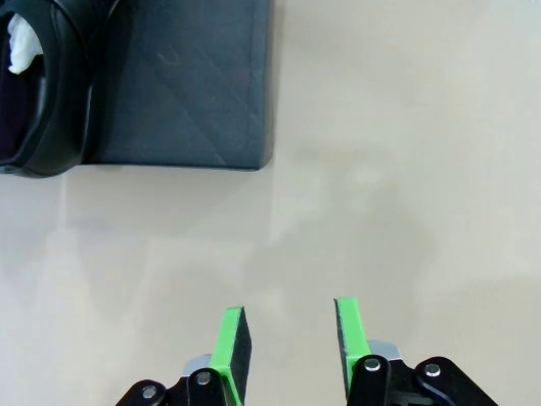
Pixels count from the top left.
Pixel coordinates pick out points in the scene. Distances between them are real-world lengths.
Prompt: How far does the spot at pixel (43, 284) sit from the spot at pixel (225, 145)? No need to be exact.
Response: 11 in

Prompt: Between the spot at pixel (56, 392) and the spot at pixel (225, 145), which is nearer the lens?
Response: the spot at pixel (225, 145)

Prompt: How far back from the lens is the spot at pixel (303, 223)? No need to be exact.
Response: 13 in

Prompt: Which object lies further away from the lens, the spot at pixel (250, 126) or the spot at pixel (271, 369)?
Response: the spot at pixel (271, 369)

Prompt: Depth estimate for the spot at pixel (517, 125), please. No need to be exact.
Response: 12 in

Prompt: 8 in: is the spot at pixel (43, 284) farther than that from the camera? Yes or no?
Response: yes

